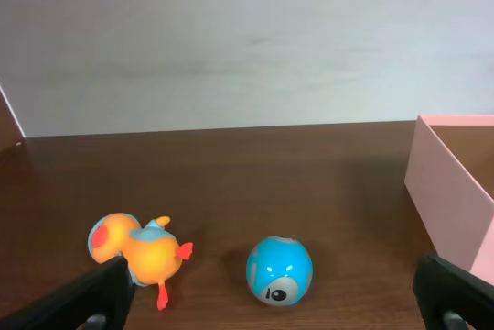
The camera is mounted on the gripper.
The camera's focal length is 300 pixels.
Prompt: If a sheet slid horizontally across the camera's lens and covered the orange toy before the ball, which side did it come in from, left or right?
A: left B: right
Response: A

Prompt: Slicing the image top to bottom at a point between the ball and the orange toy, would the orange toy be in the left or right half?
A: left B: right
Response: A

